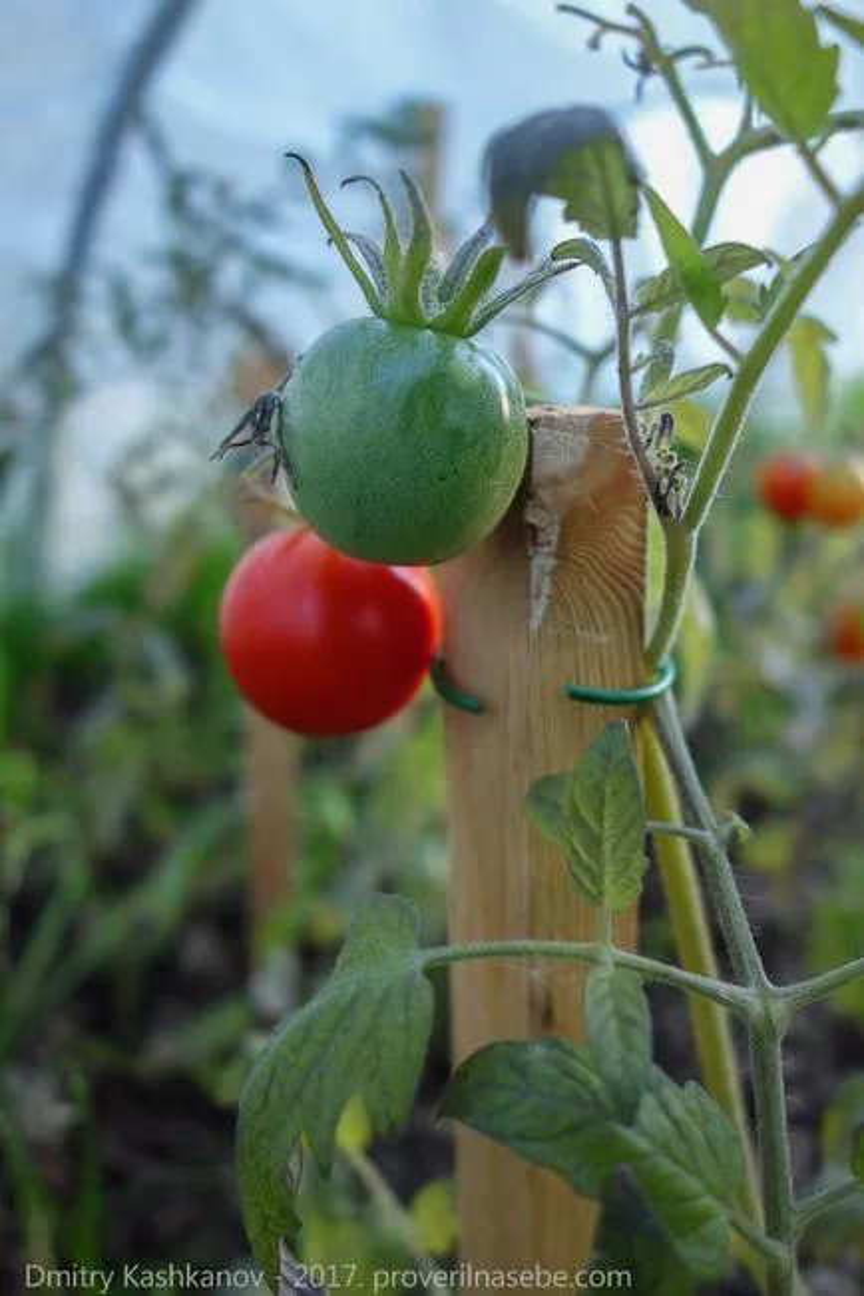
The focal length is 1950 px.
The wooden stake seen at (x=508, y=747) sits 0.438 m from the camera.
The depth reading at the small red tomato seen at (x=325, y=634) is 0.443 m.
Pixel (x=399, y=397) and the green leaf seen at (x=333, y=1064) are 0.126 m apart.
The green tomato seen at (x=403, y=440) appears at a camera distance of 0.371 m.
